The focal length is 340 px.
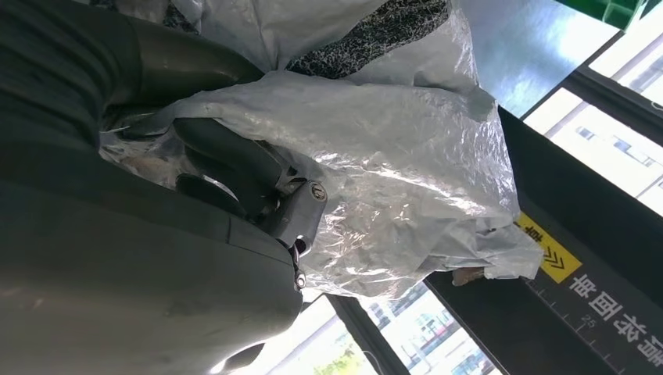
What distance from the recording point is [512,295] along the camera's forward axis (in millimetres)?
241

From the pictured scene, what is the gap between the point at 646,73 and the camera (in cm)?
273.4

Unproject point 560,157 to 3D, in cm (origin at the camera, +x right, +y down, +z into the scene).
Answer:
(17.6, -2.6, 25.7)

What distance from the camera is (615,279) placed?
0.729ft

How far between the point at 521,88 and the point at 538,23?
0.17 metres

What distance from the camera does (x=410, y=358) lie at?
2162mm

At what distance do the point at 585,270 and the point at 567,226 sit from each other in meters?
0.03

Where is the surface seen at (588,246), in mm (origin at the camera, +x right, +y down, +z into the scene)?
(179, 38, 233)

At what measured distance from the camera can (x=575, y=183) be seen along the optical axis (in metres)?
0.25

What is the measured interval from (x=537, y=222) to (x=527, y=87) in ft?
1.52

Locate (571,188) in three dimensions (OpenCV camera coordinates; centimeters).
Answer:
(17.8, -0.2, 24.7)

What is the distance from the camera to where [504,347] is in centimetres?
23.4

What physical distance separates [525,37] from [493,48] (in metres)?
0.08

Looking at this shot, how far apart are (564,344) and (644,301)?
5.5 centimetres

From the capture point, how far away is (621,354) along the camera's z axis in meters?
0.21

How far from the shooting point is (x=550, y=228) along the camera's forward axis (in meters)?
0.24

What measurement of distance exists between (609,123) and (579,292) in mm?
3789

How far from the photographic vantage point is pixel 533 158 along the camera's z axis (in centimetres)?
26.3
